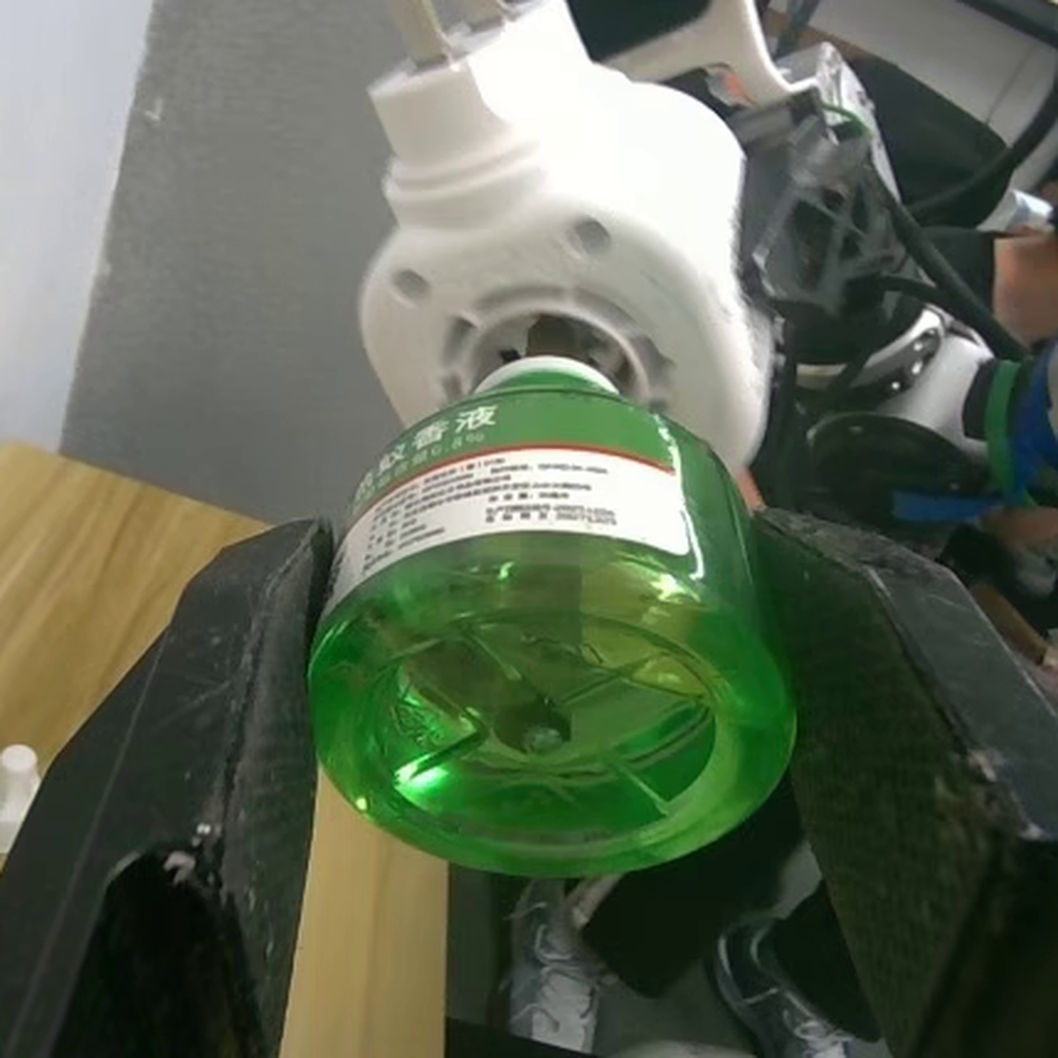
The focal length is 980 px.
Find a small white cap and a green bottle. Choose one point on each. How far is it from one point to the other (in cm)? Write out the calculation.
Small white cap: at (3, 797), depth ≈ 35.5 cm
Green bottle: at (551, 699), depth ≈ 8.6 cm
Offset across the image ≈ 20.2 cm
Depth offset = 35.5 − 8.6 = 26.9 cm
Distance = √(offset across the image² + depth offset²) = √(20.2² + 26.9²) = 33.6 cm
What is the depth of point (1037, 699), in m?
0.063
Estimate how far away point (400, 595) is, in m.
0.080
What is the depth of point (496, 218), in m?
0.126
